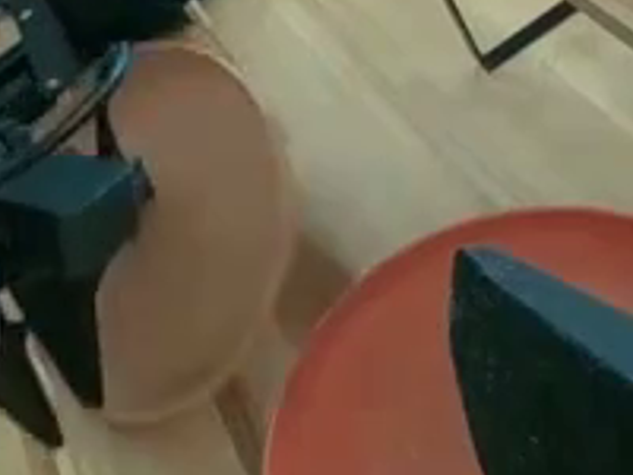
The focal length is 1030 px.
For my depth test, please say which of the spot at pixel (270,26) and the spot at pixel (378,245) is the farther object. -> The spot at pixel (270,26)
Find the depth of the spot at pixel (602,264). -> 42.5 centimetres
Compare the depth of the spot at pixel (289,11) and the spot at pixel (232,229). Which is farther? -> The spot at pixel (289,11)
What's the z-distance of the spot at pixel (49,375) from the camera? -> 50.0 centimetres
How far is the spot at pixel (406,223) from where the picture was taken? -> 50.6 centimetres
